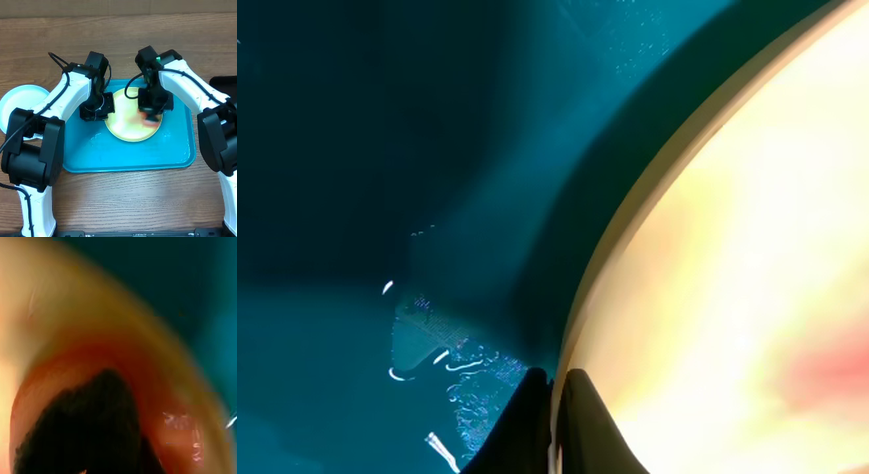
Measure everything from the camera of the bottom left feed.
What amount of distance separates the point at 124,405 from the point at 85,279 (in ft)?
0.140

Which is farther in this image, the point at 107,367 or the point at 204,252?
the point at 107,367

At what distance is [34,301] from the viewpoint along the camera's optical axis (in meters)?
0.086

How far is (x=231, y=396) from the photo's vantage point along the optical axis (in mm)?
90

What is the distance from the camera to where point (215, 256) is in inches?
2.74

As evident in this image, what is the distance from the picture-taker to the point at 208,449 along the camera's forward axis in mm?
100

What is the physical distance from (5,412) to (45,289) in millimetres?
55

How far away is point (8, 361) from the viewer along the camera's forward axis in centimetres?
9.6

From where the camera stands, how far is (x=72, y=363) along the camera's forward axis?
9.2 cm

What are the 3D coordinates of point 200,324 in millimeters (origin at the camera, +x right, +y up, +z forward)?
(26, 10, 80)

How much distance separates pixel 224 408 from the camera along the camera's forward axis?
0.093 m

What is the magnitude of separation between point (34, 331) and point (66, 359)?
0.59 inches

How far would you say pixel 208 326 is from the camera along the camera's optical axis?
0.080 m

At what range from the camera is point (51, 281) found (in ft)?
0.266

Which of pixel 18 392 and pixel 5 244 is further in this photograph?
pixel 18 392

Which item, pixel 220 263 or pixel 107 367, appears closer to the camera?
pixel 220 263

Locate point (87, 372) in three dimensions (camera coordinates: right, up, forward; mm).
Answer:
(-11, -6, 90)

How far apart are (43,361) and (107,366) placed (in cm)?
2.4

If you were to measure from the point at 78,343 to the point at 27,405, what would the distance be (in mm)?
32

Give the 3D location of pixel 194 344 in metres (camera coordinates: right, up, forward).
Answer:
(0.025, 0.004, 0.083)

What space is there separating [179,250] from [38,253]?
0.042 meters
